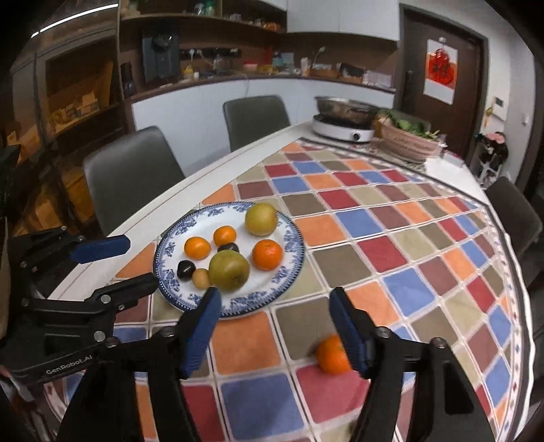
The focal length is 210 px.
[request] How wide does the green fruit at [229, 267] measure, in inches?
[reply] About 1.8 in across.
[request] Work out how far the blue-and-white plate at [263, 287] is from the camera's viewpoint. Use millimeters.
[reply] Its depth is about 245 mm.
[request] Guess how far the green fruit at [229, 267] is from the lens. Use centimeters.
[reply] Maybe 22.4 cm.
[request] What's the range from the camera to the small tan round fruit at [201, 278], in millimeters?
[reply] Close to 236 mm.
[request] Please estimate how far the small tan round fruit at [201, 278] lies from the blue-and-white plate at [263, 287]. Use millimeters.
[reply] Roughly 76 mm.
